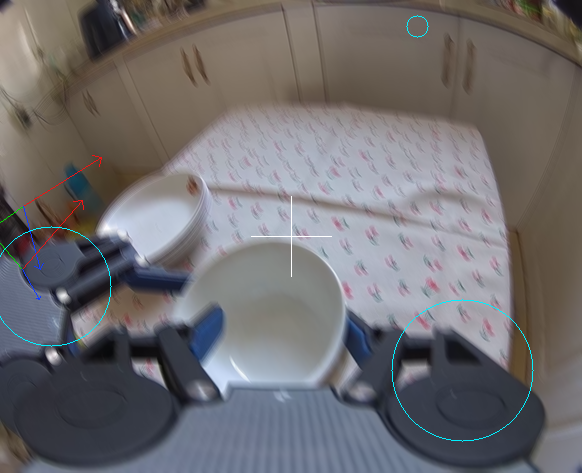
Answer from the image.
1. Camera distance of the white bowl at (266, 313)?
The distance between the lens and the white bowl at (266, 313) is 16.4 cm.
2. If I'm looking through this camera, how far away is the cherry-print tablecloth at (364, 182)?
Along the camera's viewing axis, the cherry-print tablecloth at (364, 182) is 35.0 cm out.
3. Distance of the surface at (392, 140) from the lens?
The camera sees the surface at (392, 140) at a depth of 40.1 cm.
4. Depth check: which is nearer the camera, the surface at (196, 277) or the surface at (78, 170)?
Out of the surface at (196, 277) and the surface at (78, 170), closest to the camera is the surface at (196, 277).
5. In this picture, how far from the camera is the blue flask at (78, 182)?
The estimated depth of the blue flask at (78, 182) from the camera is 128.7 cm.
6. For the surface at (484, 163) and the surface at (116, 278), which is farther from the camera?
Between the surface at (116, 278) and the surface at (484, 163), the one that lies farther from the camera is the surface at (484, 163).
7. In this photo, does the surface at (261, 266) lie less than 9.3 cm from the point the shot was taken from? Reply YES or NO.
NO.
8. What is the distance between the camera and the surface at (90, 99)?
The surface at (90, 99) sits 104.9 cm from the camera.
